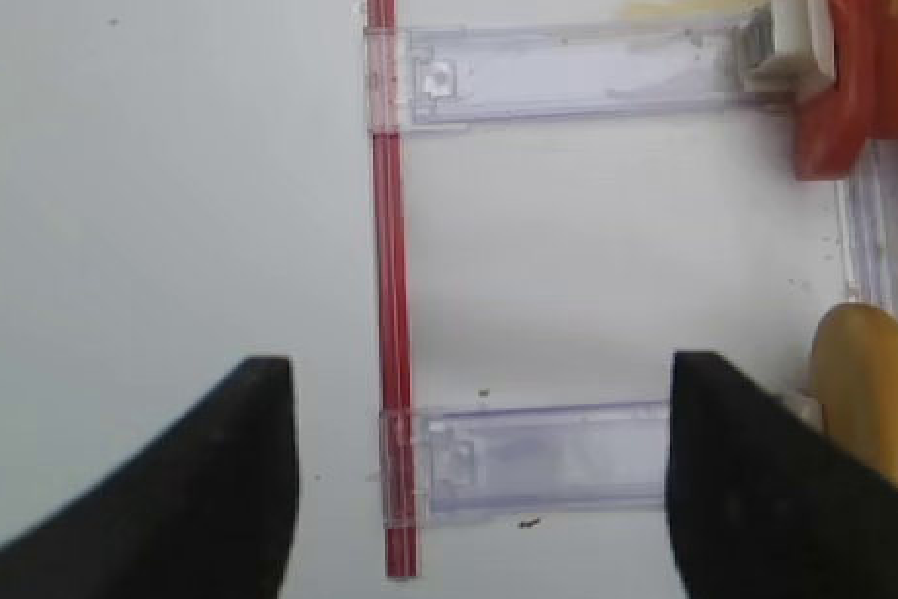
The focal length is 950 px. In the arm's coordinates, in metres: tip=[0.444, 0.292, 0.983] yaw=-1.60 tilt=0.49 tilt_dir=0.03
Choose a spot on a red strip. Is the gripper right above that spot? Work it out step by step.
Red strip: pixel (399, 457)
Where the gripper would land: (493, 351)
Error right in the picture ≈ -0.034 m
Error up in the picture ≈ -0.036 m
Picture right, in the arm's axes = (cos(yaw), sin(yaw)) = (cos(-1.60), sin(-1.60)) = (-0.029, -1.000)
Picture up, in the arm's axes = (-sin(yaw), cos(yaw)) = (1.000, -0.029)
Move = error right × picture right + error up × picture up = -0.034 × (-0.029, -1.000) + (-0.036) × (1.000, -0.029) = (-0.035, 0.035) m
New position = tip + move = (0.444, 0.292) + (-0.035, 0.035) = (0.409, 0.327) m
Length of the move = √((-0.035)² + 0.035²) = 0.049 m
Lined up (within 0.02 m)? 0.049 ≥ 0.02, so no
